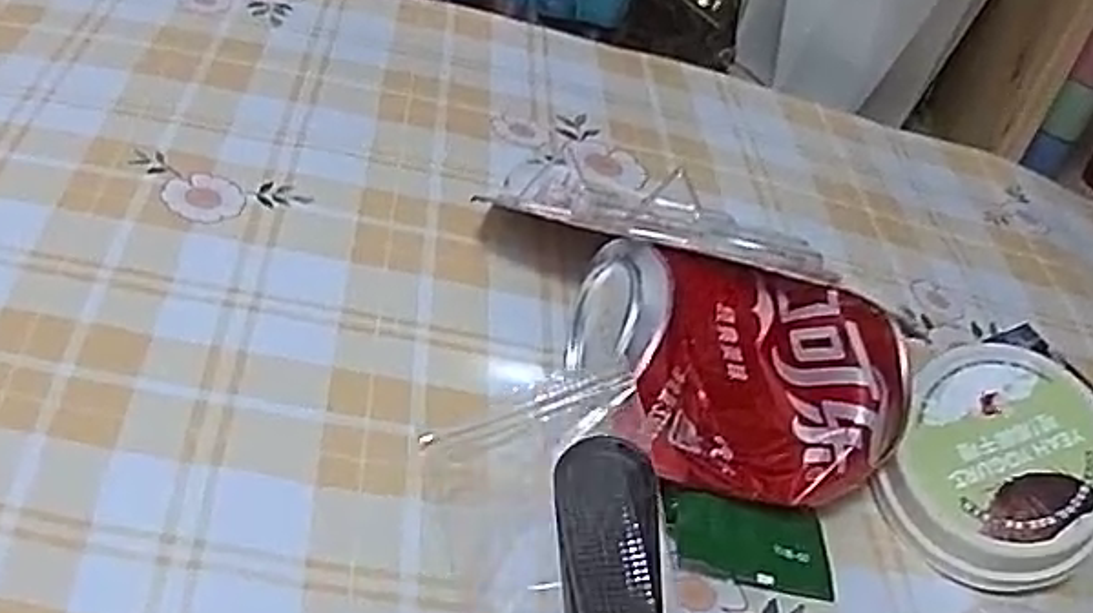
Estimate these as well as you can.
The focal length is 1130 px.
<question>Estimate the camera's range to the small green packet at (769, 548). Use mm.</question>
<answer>327 mm</answer>
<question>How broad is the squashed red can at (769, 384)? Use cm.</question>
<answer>10.5 cm</answer>
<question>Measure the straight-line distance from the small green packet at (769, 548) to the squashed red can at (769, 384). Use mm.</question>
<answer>52 mm</answer>
